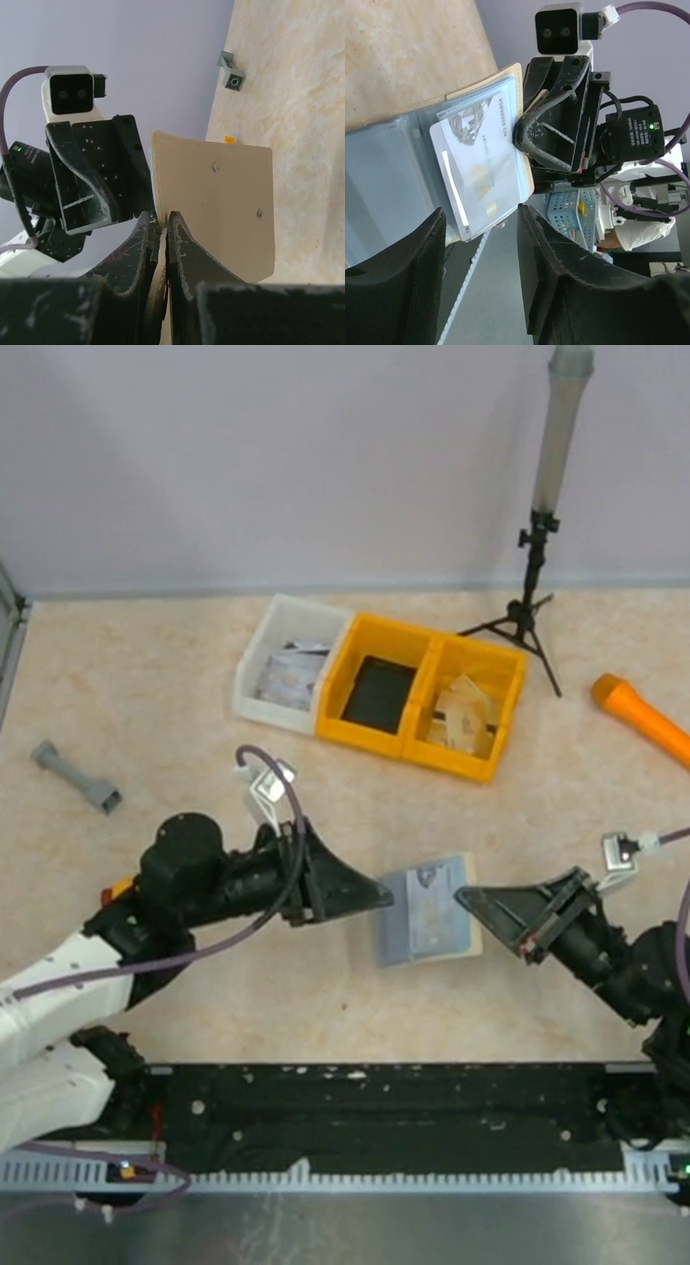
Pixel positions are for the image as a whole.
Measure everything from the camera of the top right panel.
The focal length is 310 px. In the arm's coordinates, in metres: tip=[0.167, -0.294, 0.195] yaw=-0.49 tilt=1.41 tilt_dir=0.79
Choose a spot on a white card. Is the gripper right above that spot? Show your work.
White card: pixel (478, 165)
Going straight down, the gripper lands at: (376, 226)
Offset right in the picture ≈ 0.021 m
Offset up in the picture ≈ 0.036 m
Picture right, in the arm's axes = (cos(yaw), sin(yaw)) = (cos(-0.49), sin(-0.49)) = (0.882, -0.471)
Picture up, in the arm's axes = (-sin(yaw), cos(yaw)) = (0.471, 0.882)
Move = offset right × picture right + offset up × picture up = 0.021 × (0.882, -0.471) + 0.036 × (0.471, 0.882) = (0.035, 0.022) m
Target = tip + move = (0.167, -0.294) + (0.035, 0.022) = (0.202, -0.272) m
Length of the move = √(0.035² + 0.022²) = 0.041 m
Lined up (within 0.02 m)? 0.041 ≥ 0.02, so no
